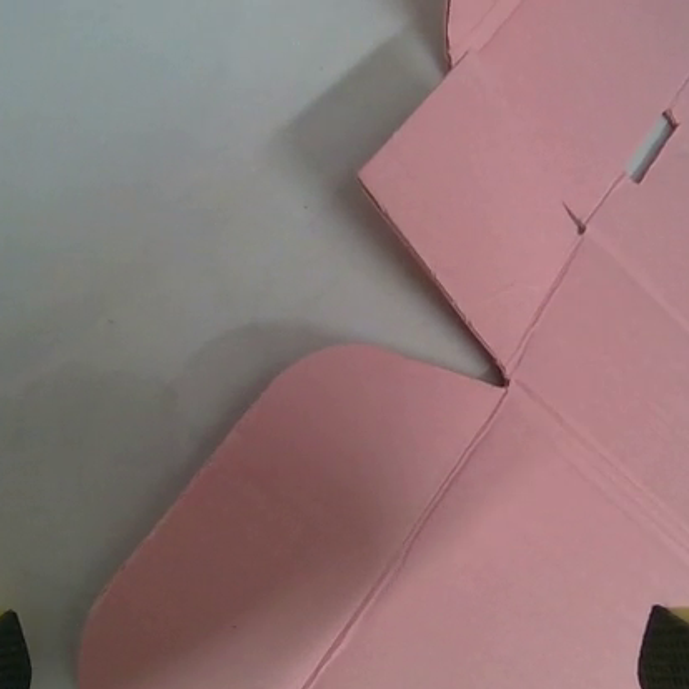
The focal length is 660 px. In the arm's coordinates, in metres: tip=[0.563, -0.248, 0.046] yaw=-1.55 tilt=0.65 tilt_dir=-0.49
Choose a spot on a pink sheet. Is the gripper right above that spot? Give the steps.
Pink sheet: at (391, 599)
Where the gripper would land: (293, 613)
Error right in the image ≈ 0.018 m
Error up in the image ≈ 0.001 m
Image right, in the arm's axes = (cos(yaw), sin(yaw)) = (cos(-1.55), sin(-1.55)) = (0.021, -1.000)
Image up, in the arm's axes = (-sin(yaw), cos(yaw)) = (1.000, 0.021)
Move = error right * image right + error up * image up = 0.018 * (0.021, -1.000) + 0.001 * (1.000, 0.021) = (0.001, -0.018) m
Target = tip + move = (0.563, -0.248) + (0.001, -0.018) = (0.564, -0.266) m
Length of the move = sqrt(0.001^2 + (-0.018)^2) = 0.018 m
Lined up (within 0.02 m)? 0.018 < 0.02, so yes
